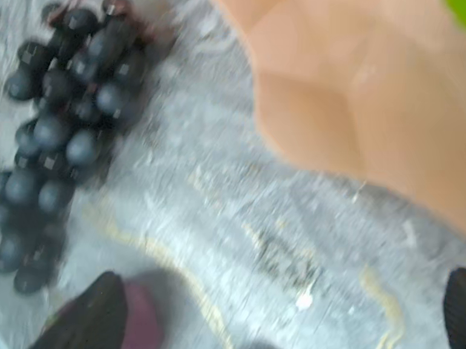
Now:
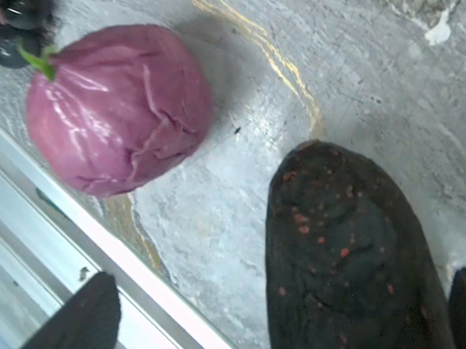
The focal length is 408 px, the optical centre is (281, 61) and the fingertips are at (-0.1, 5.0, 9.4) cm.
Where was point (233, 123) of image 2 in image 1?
out of view
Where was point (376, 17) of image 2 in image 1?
[269, 285]
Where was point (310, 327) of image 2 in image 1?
out of view
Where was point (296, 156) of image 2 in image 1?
out of view
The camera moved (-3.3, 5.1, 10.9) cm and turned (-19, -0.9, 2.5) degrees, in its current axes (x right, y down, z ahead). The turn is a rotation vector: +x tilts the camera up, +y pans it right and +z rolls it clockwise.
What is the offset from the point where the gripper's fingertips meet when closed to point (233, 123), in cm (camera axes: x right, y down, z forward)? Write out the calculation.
Match in image 1: out of view, so can't triangulate
Estimated depth ~ 16.2 cm
Right of the camera ~ -1.9 cm
Down from the camera ~ 2.3 cm
From the fingertips = (right, down, depth) - fingertips = (-1.9, 2.3, 16.2) - (-0.1, 5.0, 9.4) = (-1.8, -2.7, 6.8) cm
Would closing now pinch that exact spot? no
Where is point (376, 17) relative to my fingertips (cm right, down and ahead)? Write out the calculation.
Match in image 1: (269, 285)
Lens distortion: small, but non-square pixels can throw off triangulation
Estimated depth ~ 14.2 cm
Right of the camera = (x - centre x) * depth / focal length = (376 - 281) * 14.2 / 408 = 3.3 cm
Down from the camera = (y - centre y) * depth / focal length = (17 - 61) * 14.2 / 408 = -1.5 cm
From the fingertips = (right, down, depth) - fingertips = (3.3, -1.5, 14.2) - (-0.1, 5.0, 9.4) = (3.4, -6.5, 4.8) cm
Would closing now pinch that exact spot? no
